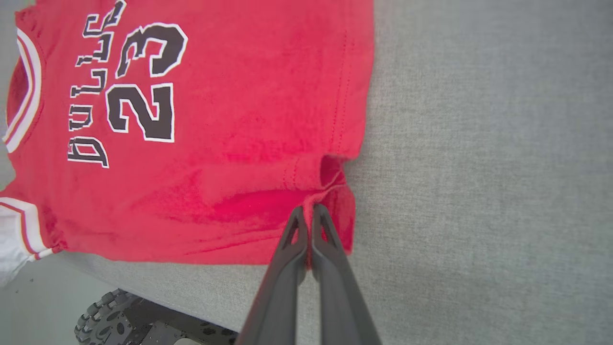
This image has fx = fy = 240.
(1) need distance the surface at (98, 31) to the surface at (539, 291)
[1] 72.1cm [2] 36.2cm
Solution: 2
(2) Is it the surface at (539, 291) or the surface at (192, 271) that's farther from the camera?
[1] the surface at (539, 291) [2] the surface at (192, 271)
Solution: 2
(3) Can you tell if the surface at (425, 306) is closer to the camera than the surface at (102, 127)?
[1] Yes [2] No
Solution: 1
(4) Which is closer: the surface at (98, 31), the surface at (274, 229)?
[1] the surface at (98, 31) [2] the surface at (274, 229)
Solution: 2
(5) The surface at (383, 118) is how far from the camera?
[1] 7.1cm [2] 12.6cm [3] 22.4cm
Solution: 2
